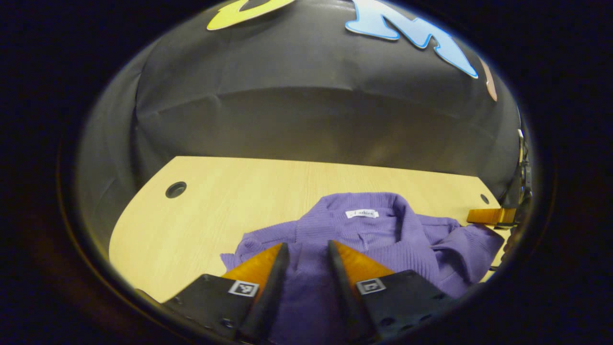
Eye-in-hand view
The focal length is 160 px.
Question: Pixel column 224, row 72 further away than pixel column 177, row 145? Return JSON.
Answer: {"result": false}

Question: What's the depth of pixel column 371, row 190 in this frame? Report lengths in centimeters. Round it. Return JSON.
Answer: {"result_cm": 30}

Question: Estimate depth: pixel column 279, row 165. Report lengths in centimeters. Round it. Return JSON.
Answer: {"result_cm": 37}

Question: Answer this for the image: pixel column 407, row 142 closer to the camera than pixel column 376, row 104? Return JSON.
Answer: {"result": false}

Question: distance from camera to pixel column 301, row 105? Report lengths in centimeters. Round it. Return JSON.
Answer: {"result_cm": 29}

